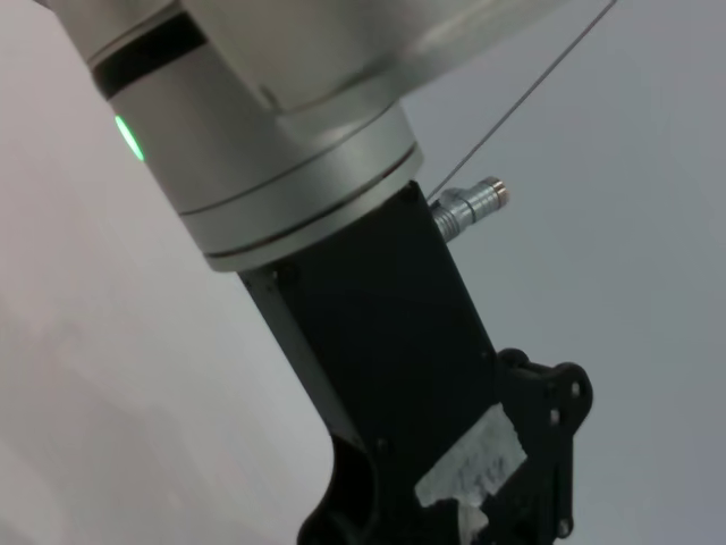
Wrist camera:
distance from camera to the point at (418, 158)?
=> 0.124 m.
the depth at the point at (310, 377)?
=> 0.132 m.
Estimate depth: the point at (540, 294).
=> 0.428 m.
What's the camera's distance to the point at (511, 267)?
=> 0.439 m.
nearer the camera? the point at (302, 495) or the point at (686, 77)
=> The point at (302, 495).
Can you estimate how far the point at (686, 77) is from the point at (432, 135)?
=> 0.159 m.
